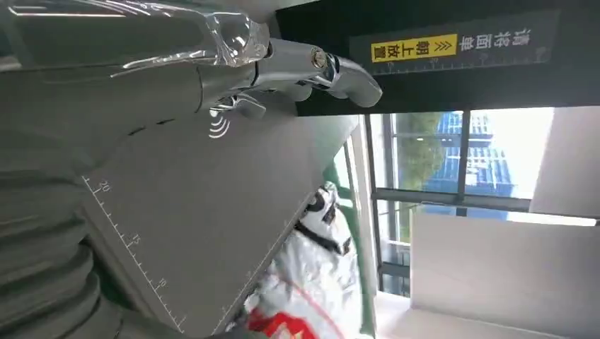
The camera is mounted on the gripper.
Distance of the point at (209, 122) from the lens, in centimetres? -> 29.7cm
